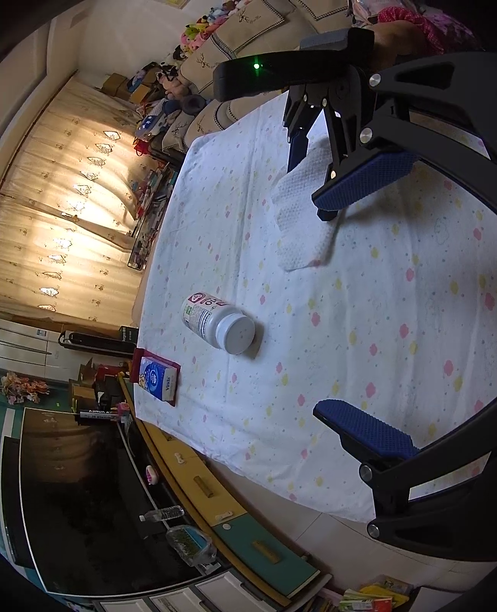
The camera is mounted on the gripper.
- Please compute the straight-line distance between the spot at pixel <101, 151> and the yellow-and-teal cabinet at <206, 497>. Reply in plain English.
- Straight-line distance, the spot at pixel <101, 151> to the yellow-and-teal cabinet at <206, 497>: 333.8 cm.
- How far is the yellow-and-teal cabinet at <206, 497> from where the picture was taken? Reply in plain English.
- Relative to the camera, the yellow-and-teal cabinet at <206, 497> sits at a depth of 90.4 cm.
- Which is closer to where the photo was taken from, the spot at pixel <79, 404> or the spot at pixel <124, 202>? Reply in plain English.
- Between the spot at pixel <79, 404> and the spot at pixel <124, 202>, the one that comes first in depth is the spot at pixel <79, 404>.
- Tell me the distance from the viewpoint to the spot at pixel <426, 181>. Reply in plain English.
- The spot at pixel <426, 181> appears at a camera distance of 13.5 cm.
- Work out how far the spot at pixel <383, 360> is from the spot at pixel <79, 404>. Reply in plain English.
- Between the spot at pixel <383, 360> and the spot at pixel <79, 404>, the distance is 203.8 cm.
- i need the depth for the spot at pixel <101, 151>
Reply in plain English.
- In this image, the depth of the spot at pixel <101, 151> is roughly 186.1 cm.
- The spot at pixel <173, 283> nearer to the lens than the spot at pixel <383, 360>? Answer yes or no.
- No.
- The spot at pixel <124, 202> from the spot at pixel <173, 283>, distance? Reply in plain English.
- The distance separating the spot at pixel <124, 202> and the spot at pixel <173, 283> is roughly 262.5 cm.
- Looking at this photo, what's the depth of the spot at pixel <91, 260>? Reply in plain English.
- The distance between the lens and the spot at pixel <91, 260> is 219.6 cm.
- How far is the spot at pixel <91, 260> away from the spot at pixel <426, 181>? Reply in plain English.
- In the real scene, the spot at pixel <91, 260> and the spot at pixel <426, 181> are separated by 288.9 cm, point to point.
